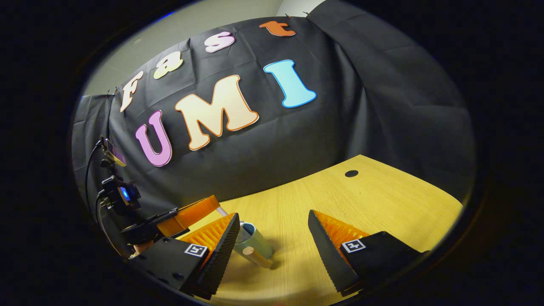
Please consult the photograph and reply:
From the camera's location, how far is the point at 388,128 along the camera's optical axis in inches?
20.56

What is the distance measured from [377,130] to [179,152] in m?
1.064

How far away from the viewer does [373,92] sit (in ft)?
1.629

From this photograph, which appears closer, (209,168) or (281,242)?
(281,242)

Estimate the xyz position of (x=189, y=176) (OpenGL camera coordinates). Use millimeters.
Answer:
(-441, -120, -621)

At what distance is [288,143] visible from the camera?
608 mm

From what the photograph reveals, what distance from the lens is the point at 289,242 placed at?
26.6 centimetres

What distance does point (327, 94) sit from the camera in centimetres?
55.9

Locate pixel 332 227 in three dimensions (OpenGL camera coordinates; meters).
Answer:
(0.056, -0.075, -0.103)

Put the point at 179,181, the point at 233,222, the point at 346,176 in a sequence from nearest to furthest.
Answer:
the point at 233,222 → the point at 346,176 → the point at 179,181

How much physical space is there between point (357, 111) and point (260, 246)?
75.2cm

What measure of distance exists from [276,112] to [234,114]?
19.0 cm

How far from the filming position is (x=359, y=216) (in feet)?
0.847

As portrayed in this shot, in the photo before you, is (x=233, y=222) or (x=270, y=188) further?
(x=270, y=188)

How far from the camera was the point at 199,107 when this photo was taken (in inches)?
22.14

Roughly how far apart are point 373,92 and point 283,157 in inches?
24.79

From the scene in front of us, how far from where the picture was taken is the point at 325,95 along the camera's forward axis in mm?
560

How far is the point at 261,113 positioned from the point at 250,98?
9.9 centimetres

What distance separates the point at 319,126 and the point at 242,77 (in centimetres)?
45.6

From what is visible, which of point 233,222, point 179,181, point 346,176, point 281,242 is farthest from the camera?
point 179,181

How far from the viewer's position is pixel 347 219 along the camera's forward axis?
26.9 cm

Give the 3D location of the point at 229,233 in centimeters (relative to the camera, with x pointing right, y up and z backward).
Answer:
(-4.0, -8.1, -10.3)

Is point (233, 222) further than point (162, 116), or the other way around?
point (162, 116)
